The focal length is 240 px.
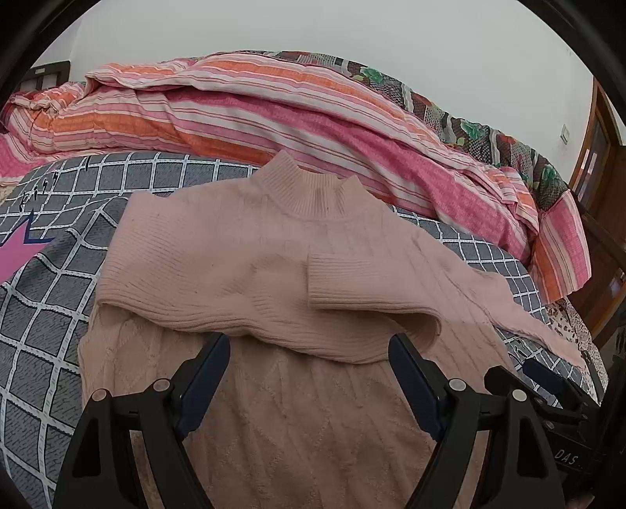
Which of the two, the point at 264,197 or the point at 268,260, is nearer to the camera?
the point at 268,260

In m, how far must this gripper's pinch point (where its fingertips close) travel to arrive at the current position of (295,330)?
0.015

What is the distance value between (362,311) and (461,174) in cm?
38.4

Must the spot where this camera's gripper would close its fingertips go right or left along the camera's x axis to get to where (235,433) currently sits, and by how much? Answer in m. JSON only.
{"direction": "left", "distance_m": 0.032}

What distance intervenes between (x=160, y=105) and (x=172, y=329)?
0.357 meters

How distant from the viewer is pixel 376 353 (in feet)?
0.493

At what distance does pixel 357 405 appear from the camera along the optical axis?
118mm

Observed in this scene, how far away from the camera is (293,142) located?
1.015 ft

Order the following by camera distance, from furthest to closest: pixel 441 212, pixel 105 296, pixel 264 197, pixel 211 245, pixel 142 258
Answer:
pixel 441 212, pixel 264 197, pixel 211 245, pixel 142 258, pixel 105 296

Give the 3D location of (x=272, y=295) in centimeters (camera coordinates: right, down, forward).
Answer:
(-2.5, 1.5, 16.2)

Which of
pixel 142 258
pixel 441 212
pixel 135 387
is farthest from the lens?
pixel 441 212

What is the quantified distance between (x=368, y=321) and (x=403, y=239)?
17.8cm

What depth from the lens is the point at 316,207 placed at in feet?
0.922

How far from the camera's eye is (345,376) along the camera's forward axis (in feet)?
0.441

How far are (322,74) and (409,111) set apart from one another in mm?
202

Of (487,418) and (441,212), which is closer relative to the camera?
(487,418)

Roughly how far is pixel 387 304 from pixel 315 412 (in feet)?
0.263

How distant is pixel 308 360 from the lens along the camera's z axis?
13.5 centimetres

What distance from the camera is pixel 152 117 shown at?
255mm

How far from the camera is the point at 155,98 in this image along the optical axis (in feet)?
0.812

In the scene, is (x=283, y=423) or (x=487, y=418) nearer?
(x=487, y=418)

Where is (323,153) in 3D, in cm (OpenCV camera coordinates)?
(2.1, -17.3, 32.0)

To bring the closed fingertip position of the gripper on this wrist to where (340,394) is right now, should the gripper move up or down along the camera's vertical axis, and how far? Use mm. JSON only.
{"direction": "down", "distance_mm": 34}

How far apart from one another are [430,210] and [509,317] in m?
0.222

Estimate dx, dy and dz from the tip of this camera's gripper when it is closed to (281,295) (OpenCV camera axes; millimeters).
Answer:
(-19, -19, 34)

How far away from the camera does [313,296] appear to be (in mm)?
154

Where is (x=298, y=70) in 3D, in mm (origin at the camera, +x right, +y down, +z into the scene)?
(-18, -332, 293)
